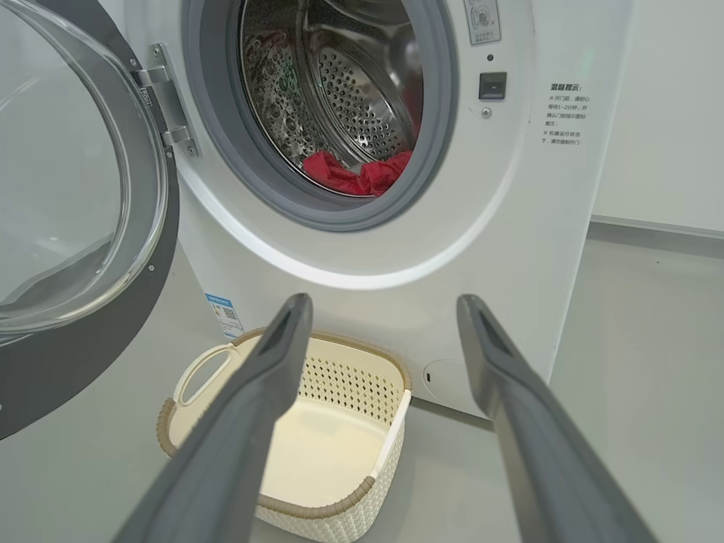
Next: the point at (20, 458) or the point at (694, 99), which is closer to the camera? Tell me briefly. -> The point at (20, 458) is in front.
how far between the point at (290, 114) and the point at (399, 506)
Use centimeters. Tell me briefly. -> roughly 68.7 cm
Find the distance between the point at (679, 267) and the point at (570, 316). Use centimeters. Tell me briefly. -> Looks like 34.1 cm.
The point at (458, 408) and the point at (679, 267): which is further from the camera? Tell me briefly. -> The point at (679, 267) is further away.
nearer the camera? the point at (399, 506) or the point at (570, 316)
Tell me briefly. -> The point at (399, 506) is nearer.
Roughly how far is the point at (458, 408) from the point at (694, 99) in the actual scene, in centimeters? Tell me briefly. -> Approximately 73.2 cm.
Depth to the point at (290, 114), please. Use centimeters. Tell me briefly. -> It's 73.2 cm away.
